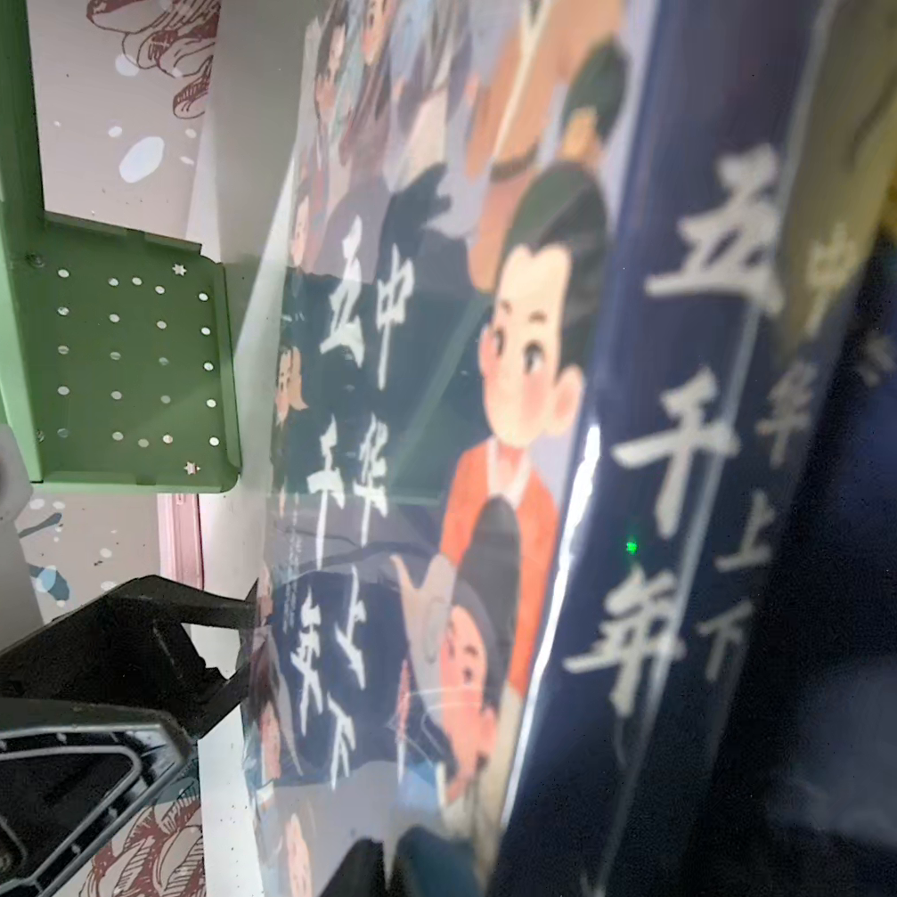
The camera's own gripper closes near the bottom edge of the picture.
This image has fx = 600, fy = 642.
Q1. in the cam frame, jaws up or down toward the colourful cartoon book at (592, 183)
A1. up

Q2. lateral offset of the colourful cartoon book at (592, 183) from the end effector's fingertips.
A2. 9 mm right

